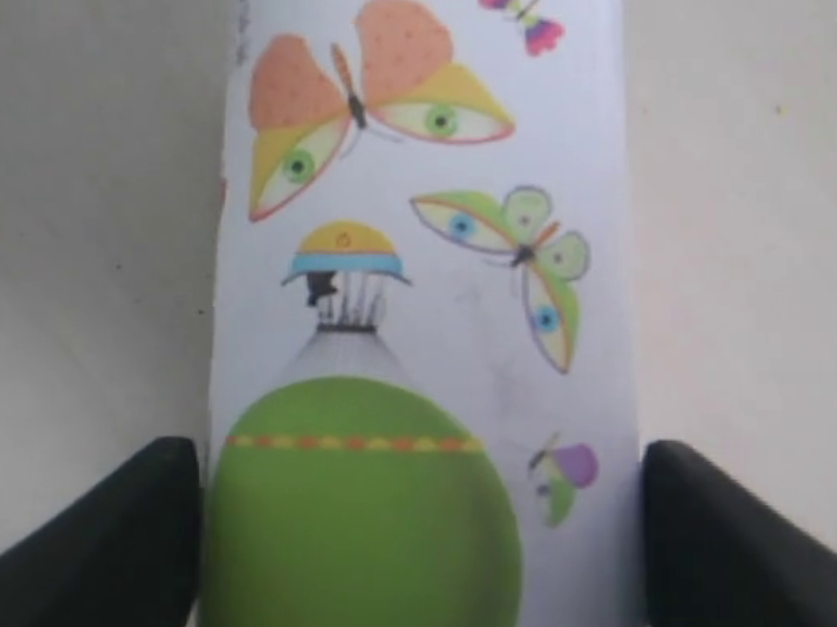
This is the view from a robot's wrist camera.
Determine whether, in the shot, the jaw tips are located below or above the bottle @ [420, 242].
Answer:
below
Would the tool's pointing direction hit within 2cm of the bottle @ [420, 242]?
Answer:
no
